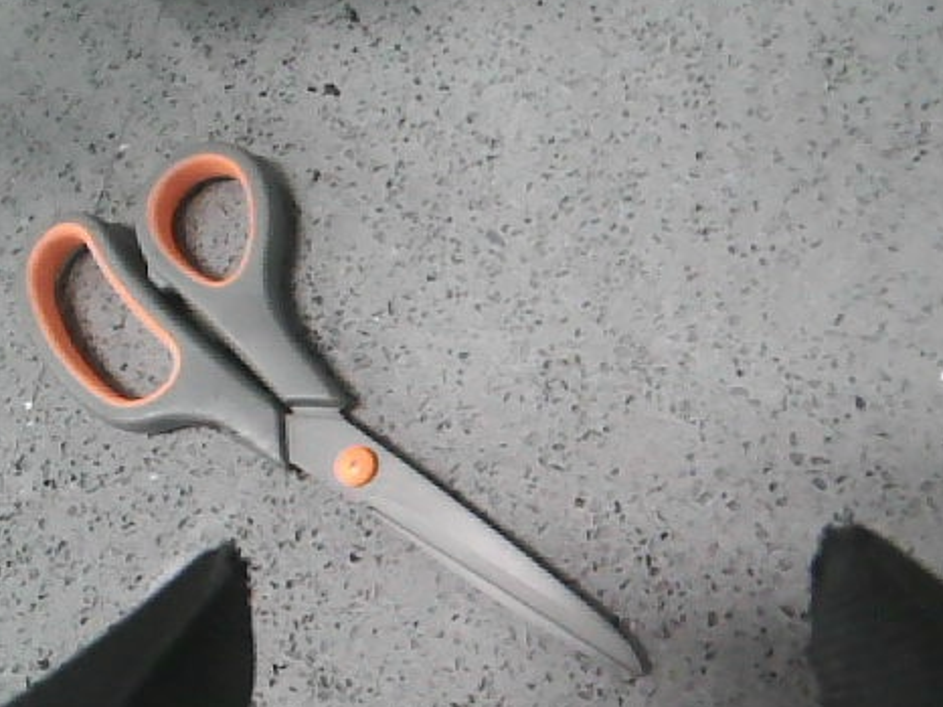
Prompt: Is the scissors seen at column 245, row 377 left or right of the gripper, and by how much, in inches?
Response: 2.9 in left

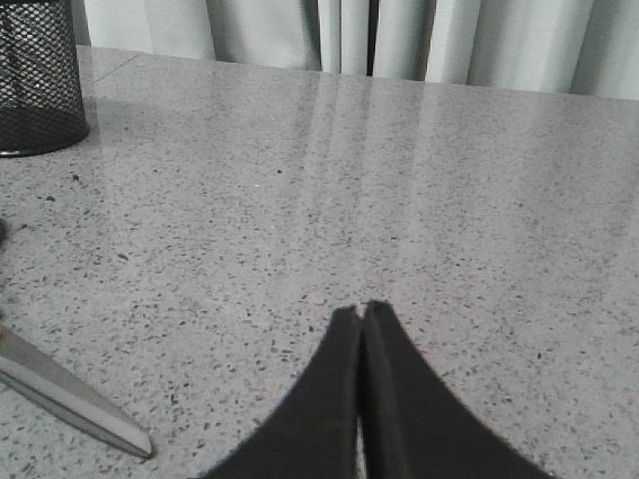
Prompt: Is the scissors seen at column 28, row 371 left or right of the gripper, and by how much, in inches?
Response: 4.5 in left

